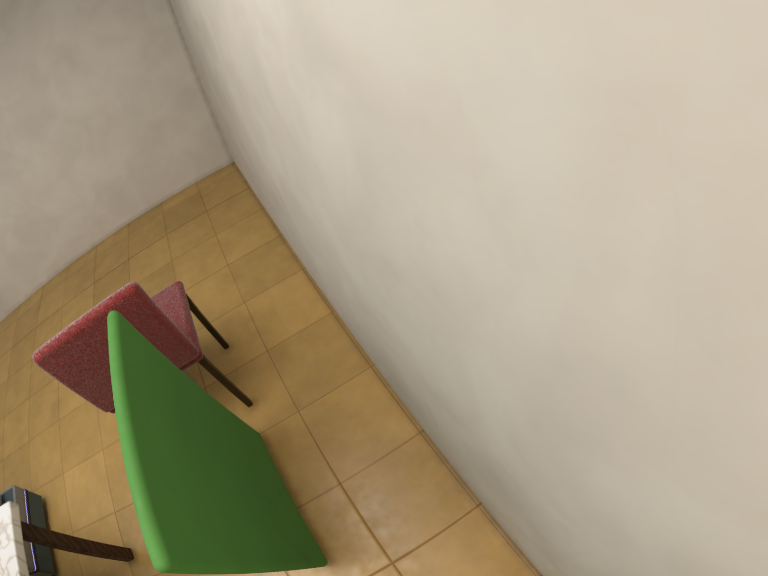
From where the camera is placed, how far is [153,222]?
274.9 centimetres

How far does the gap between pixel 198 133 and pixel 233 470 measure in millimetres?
2855

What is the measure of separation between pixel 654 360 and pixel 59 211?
12.338ft

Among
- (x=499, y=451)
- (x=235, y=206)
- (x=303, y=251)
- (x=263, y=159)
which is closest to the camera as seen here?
(x=499, y=451)

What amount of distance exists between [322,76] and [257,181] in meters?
1.766

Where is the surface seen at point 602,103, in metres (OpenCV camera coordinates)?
(0.129, -0.109, 0.176)

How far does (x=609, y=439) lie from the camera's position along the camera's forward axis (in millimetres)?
333

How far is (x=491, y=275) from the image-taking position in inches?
15.81

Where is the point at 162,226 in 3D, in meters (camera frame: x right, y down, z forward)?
(-1.817, -0.504, 2.676)

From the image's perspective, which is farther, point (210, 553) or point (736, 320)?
point (210, 553)

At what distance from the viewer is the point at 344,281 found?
1.219 m

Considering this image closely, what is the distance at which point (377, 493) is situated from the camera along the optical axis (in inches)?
50.70

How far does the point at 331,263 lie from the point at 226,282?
3.827 feet

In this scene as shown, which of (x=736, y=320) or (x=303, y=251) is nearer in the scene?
(x=736, y=320)

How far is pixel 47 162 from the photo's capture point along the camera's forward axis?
205.2cm

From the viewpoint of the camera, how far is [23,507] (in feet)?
3.536

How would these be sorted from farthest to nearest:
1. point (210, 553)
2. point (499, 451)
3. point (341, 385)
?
point (341, 385) → point (499, 451) → point (210, 553)

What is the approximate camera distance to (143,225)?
2758mm

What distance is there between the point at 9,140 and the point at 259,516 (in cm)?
327.4

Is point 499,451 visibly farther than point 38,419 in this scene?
No

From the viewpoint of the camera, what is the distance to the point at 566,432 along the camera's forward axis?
16.31 inches

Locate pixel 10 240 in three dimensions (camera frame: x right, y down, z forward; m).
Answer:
(-3.328, -0.423, 2.129)

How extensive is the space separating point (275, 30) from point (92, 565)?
2.283m
